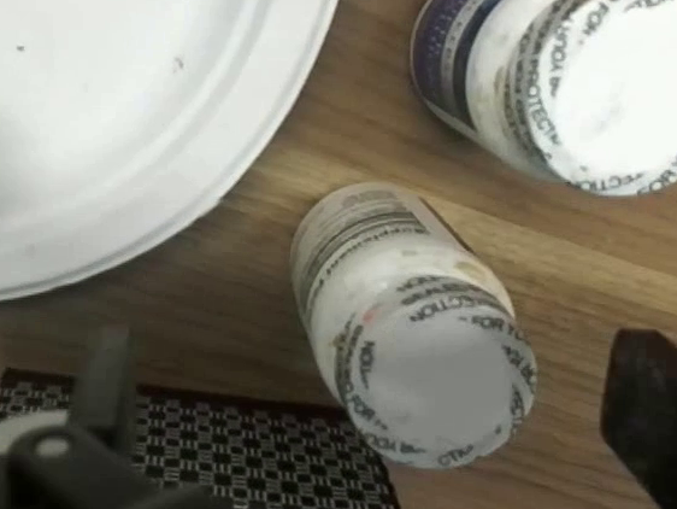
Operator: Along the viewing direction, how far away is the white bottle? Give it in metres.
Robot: 0.175 m.
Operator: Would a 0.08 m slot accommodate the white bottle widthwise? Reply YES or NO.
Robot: YES.
